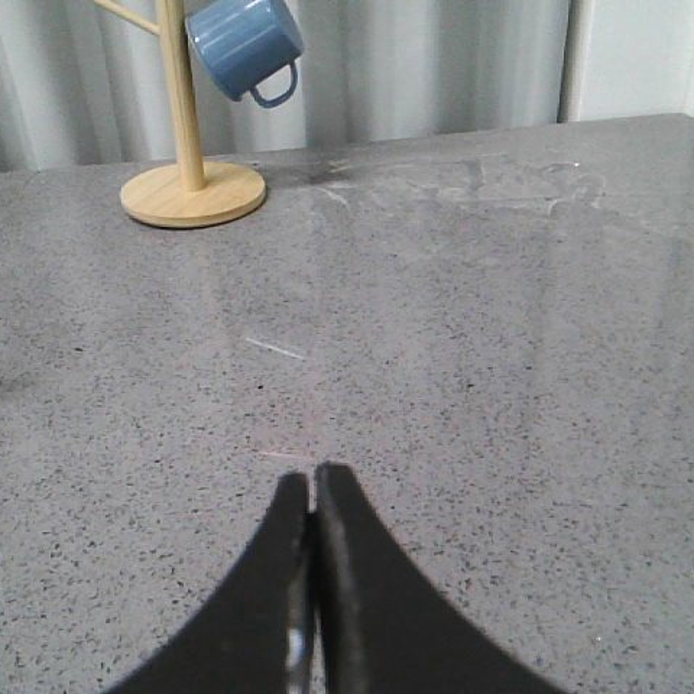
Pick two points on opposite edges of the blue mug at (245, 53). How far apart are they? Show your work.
Real size ≈ 7.8 cm
Edge pixels: (208, 72), (296, 28)
Apparent size = sqrt((296 - 208)^2 + (72 - 28)^2) = 98 px
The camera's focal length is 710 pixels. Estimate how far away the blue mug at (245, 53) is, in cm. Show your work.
Depth = focal length * real size / apparent size = 710 * 7.8 / 98 = 56.5 cm
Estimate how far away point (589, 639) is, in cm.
25.3
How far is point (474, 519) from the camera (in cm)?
30.2
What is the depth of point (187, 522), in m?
0.311
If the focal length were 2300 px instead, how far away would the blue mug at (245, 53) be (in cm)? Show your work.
Depth = focal length * real size / apparent size = 2300 * 7.8 / 98 = 183.1 cm
